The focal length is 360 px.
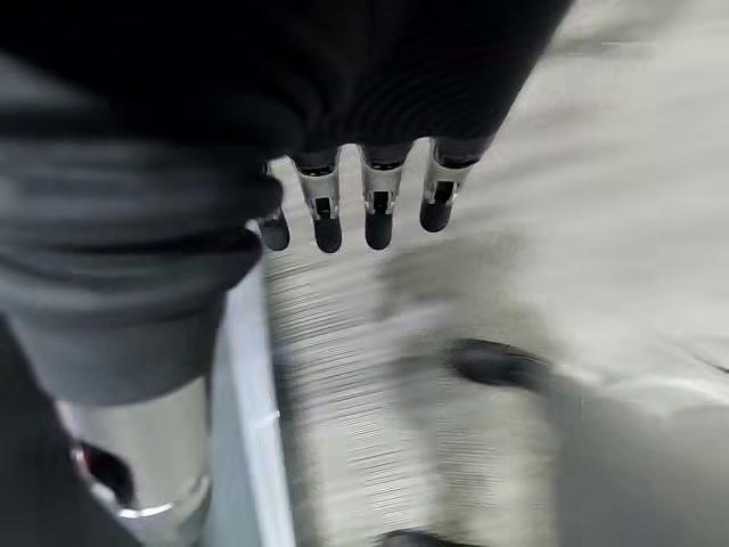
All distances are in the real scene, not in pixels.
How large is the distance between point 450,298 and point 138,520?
0.508 meters

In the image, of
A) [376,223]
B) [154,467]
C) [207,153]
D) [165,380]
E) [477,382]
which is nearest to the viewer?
[207,153]

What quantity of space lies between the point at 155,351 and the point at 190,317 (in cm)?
1.2

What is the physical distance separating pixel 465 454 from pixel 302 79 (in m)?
0.615

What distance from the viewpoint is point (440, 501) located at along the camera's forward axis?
1.867 ft

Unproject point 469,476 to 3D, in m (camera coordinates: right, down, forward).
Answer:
(0.198, 0.292, 0.562)

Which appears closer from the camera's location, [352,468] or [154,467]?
[154,467]

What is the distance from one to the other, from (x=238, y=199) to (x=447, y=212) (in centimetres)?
13.5

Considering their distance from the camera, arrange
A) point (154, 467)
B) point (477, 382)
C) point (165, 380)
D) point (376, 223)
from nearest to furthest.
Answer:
point (165, 380) < point (154, 467) < point (376, 223) < point (477, 382)

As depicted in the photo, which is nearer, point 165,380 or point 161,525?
point 165,380

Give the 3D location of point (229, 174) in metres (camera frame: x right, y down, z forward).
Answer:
(-0.020, -0.021, 0.063)

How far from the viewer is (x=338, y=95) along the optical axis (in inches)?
2.70

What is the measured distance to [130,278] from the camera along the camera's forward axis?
2.52 inches

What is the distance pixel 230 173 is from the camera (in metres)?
0.063

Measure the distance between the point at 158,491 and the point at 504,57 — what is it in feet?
0.484

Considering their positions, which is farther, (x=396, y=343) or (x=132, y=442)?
(x=396, y=343)

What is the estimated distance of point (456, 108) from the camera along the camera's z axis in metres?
0.079

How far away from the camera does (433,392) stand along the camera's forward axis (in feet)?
1.855

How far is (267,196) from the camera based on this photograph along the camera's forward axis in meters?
0.076

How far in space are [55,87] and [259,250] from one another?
1.73 inches

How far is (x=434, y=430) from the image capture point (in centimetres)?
56.6

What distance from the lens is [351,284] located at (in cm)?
56.6

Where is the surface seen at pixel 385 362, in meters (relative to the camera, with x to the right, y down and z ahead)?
(0.066, 0.114, 0.570)
